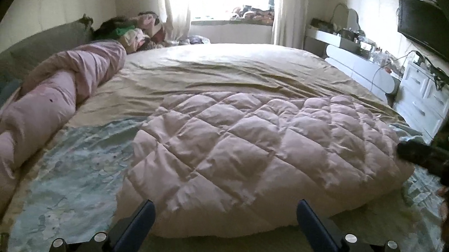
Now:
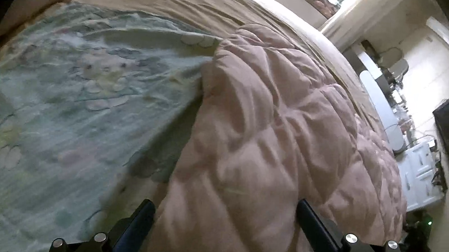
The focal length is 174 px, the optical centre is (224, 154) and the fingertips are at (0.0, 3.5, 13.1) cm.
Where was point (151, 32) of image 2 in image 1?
[121, 132]
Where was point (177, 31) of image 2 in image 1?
[134, 125]
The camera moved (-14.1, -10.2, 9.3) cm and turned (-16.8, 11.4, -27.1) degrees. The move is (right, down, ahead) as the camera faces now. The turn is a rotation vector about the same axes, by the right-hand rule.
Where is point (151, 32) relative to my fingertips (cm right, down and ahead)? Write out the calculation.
Same point in image 1: (121, 132)
Lens distortion: too large to triangulate
Estimated depth ~ 19.4 cm
Right of the camera ~ -10.9 cm
Down from the camera ~ -18.1 cm
Offset = (right, down, depth) - fingertips = (-10.9, -18.1, 19.4) - (0.0, 3.5, 13.1) = (-10.9, -21.6, 6.3) cm
Between the fingers? no
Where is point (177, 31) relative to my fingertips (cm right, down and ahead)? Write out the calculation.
Same point in image 1: (134, 125)
Lens distortion: too large to triangulate
Estimated depth ~ 21.0 cm
Right of the camera ~ -7.3 cm
Down from the camera ~ -18.8 cm
Offset = (right, down, depth) - fingertips = (-7.3, -18.8, 21.0) - (0.0, 3.5, 13.1) = (-7.3, -22.3, 7.9) cm
Between the fingers? no
